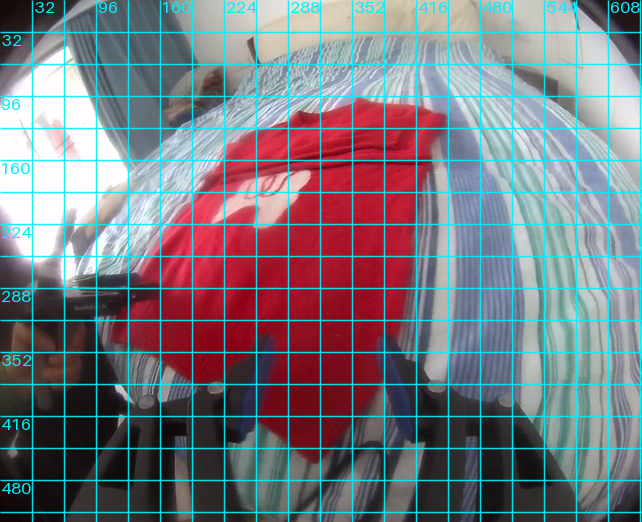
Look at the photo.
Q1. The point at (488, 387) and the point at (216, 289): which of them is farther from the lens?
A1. point at (216, 289)

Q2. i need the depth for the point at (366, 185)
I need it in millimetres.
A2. 232

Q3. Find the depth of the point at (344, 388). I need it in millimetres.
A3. 136

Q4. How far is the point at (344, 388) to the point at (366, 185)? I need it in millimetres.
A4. 186

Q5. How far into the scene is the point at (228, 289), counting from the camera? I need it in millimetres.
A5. 201

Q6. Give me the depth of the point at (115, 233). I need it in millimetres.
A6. 437

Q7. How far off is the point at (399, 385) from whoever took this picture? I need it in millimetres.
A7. 80

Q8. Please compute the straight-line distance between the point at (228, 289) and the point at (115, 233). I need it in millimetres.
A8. 505

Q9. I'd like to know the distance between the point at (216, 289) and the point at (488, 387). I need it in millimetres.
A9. 221

